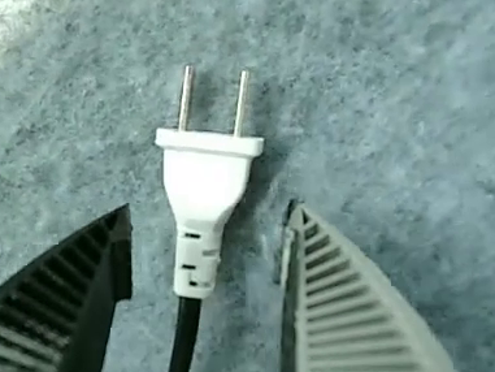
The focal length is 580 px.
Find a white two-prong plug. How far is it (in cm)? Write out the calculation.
Pixel: (207, 165)
Edge pixels: (164, 186), (248, 176)
Span in the image = √((248 - 164)² + (186 - 176)²) = 85 px
Actual span ≈ 1.9 cm
Distance from the camera = focal length × actual span / span in the image = 580 × 1.9 / 85 = 13.0 cm
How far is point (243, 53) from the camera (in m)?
0.140
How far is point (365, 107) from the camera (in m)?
0.140
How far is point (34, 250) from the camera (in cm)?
15.0
